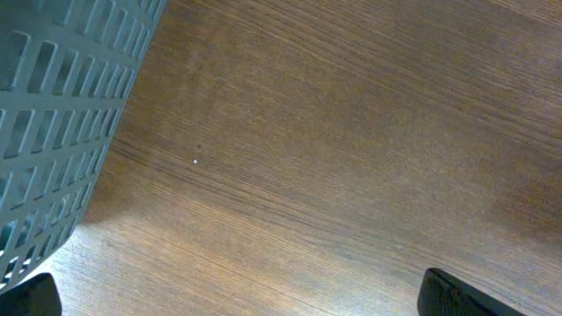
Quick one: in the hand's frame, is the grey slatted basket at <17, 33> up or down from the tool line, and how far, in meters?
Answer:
For the arm to point straight at the grey slatted basket at <17, 33>, its up/down shift in the end effector's frame is 0.054 m up.
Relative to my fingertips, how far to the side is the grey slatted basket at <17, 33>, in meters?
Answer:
Relative to the jaws, the side-to-side position of the grey slatted basket at <17, 33> is 0.094 m to the left.
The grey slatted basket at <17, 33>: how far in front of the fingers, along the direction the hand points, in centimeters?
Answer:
Along where the gripper points, the separation between its tips and the grey slatted basket at <17, 33> is 8.9 cm.
